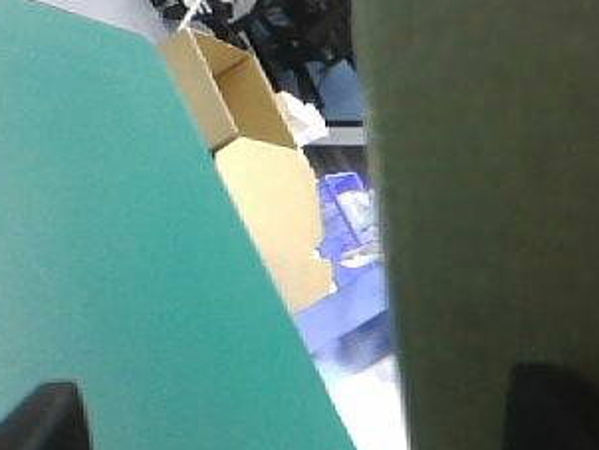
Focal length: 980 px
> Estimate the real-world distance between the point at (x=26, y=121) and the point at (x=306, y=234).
The vector from the point at (x=26, y=121) to the point at (x=306, y=234) has a length of 1141 millimeters.
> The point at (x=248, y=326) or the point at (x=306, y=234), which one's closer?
Of the point at (x=248, y=326) and the point at (x=306, y=234), the one nearer the lens is the point at (x=248, y=326).
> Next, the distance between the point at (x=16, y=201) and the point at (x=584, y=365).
A straight line from the point at (x=16, y=201) to the point at (x=584, y=365) would be 509 millimeters long.
